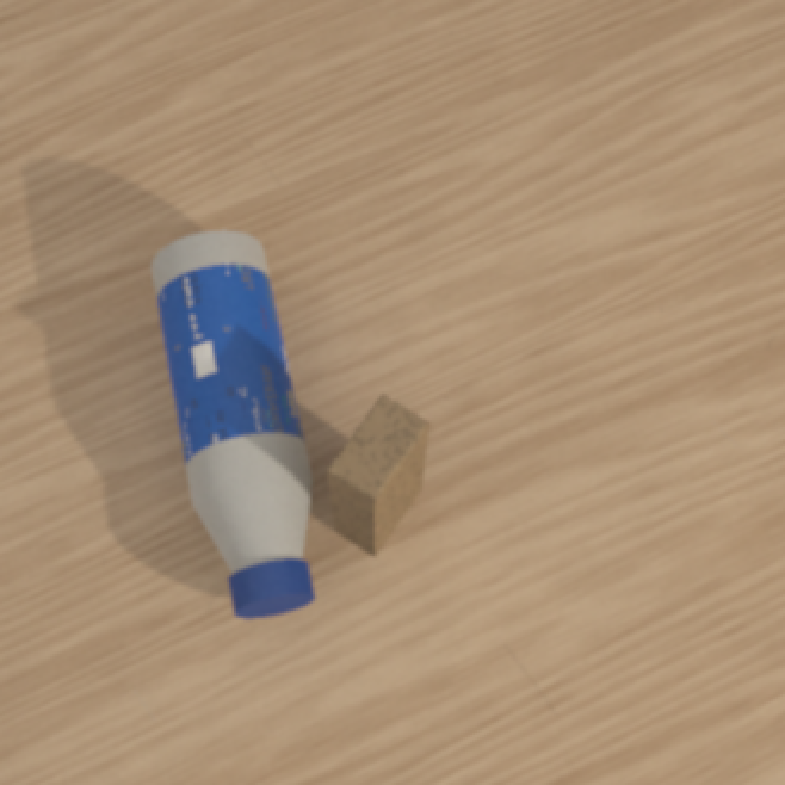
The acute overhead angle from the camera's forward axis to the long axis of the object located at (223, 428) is 15 deg.
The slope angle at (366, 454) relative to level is 0 deg.
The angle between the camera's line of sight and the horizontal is 68 deg.
